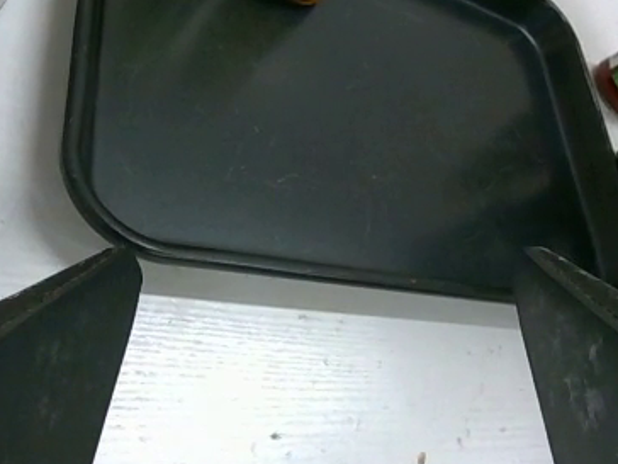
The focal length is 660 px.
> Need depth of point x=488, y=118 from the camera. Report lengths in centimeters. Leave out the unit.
40.3
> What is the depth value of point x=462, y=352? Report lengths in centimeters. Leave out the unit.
31.9
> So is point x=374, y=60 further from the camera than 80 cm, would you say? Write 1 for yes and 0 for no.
0
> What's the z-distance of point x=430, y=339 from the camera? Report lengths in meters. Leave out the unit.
0.310
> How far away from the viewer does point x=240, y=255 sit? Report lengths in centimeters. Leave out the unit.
26.9
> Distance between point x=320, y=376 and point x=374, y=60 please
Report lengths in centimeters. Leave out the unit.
18.2
